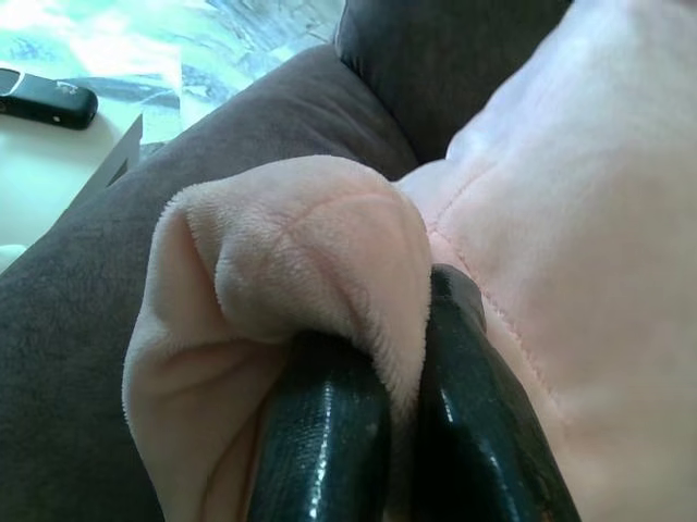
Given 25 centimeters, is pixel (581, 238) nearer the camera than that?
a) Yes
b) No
a

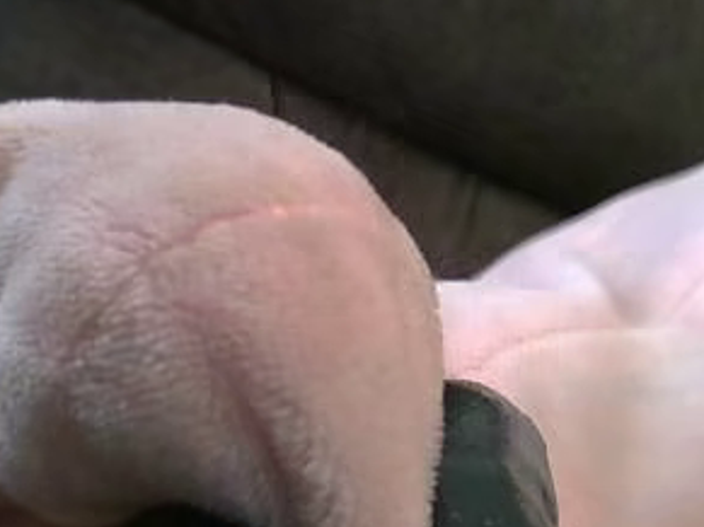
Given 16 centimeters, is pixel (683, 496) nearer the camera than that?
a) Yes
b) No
a

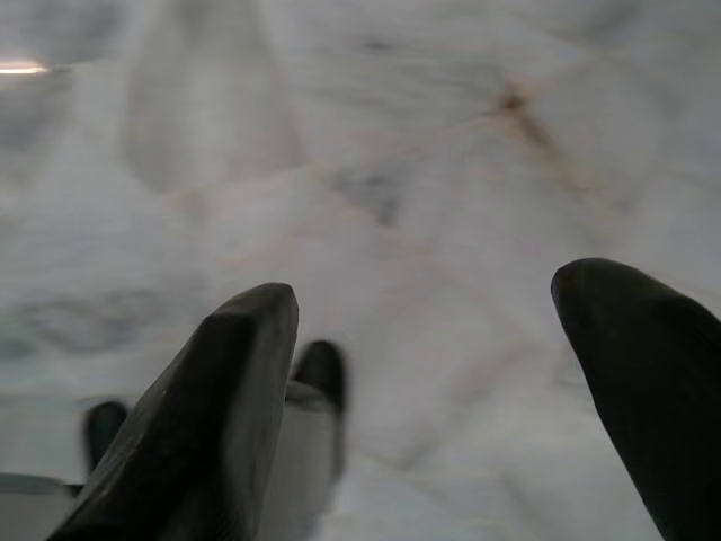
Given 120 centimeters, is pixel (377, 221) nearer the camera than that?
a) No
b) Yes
b

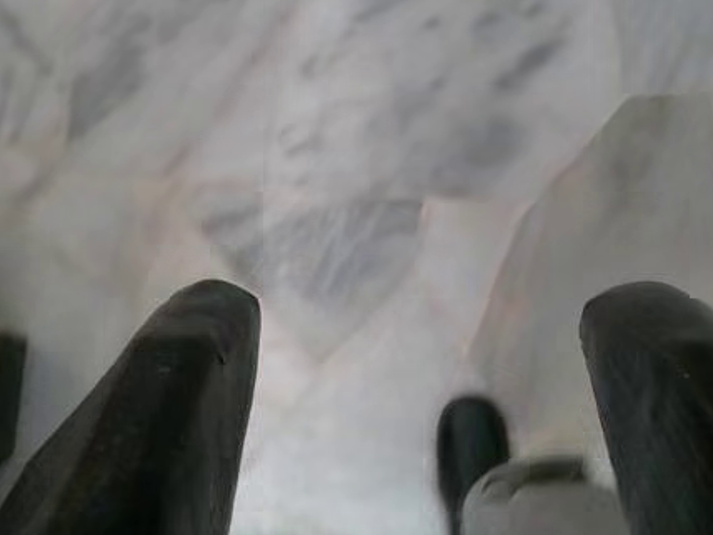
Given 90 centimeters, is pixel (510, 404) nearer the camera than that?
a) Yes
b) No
a

